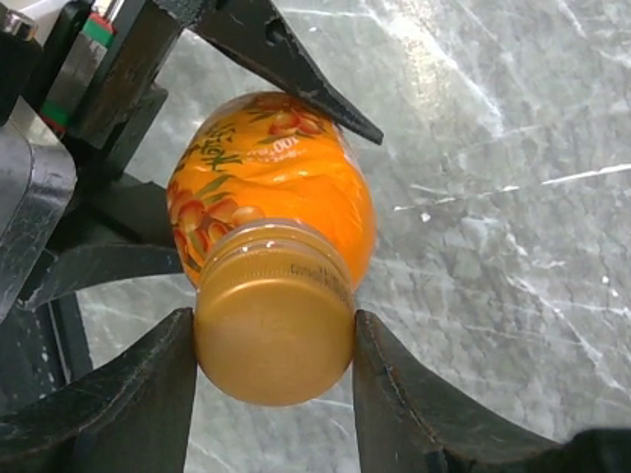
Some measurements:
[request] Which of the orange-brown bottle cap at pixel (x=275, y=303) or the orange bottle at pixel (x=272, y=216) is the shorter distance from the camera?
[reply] the orange-brown bottle cap
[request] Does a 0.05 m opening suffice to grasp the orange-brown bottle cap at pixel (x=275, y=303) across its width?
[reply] yes
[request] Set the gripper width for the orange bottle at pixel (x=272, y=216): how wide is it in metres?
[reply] approx. 0.060 m
